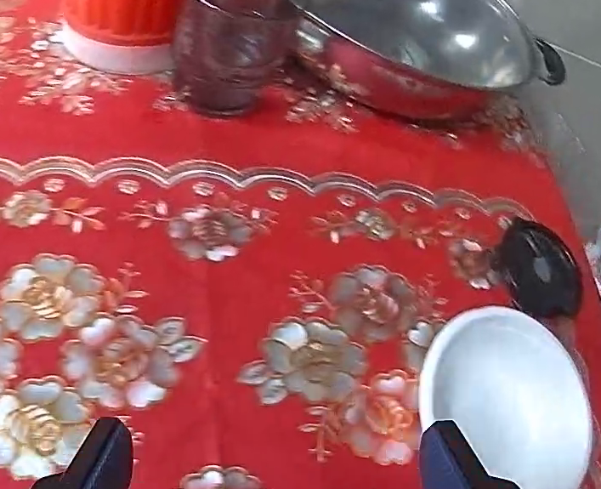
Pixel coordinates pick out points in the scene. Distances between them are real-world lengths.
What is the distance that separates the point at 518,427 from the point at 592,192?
0.886m

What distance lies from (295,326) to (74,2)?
286 millimetres

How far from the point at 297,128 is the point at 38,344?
0.798ft

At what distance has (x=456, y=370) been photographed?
1.025 feet

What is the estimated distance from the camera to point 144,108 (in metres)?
0.366

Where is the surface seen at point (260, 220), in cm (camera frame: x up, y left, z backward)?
(1.6, 2.6, -34.2)

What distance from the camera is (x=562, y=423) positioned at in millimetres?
292

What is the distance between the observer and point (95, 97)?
14.10 inches

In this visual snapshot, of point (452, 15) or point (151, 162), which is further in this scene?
point (452, 15)

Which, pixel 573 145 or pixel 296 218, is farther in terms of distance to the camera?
pixel 573 145

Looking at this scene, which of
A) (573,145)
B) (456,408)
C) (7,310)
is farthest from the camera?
(573,145)

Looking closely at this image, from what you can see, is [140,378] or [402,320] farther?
[402,320]

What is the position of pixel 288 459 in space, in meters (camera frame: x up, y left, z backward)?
(-0.115, 0.006, -0.266)

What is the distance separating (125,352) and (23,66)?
0.251 meters

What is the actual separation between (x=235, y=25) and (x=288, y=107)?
0.113 meters

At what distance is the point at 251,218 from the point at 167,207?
5.4 centimetres

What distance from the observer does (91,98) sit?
0.357 metres

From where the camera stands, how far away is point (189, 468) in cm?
24.8

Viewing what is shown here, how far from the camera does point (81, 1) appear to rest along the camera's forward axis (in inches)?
13.05

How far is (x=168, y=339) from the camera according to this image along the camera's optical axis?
281 mm

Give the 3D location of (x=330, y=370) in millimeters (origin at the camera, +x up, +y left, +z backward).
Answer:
(-73, -18, -301)

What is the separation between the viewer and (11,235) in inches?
11.17

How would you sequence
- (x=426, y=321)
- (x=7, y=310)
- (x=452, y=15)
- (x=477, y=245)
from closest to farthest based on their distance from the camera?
(x=7, y=310) → (x=426, y=321) → (x=477, y=245) → (x=452, y=15)
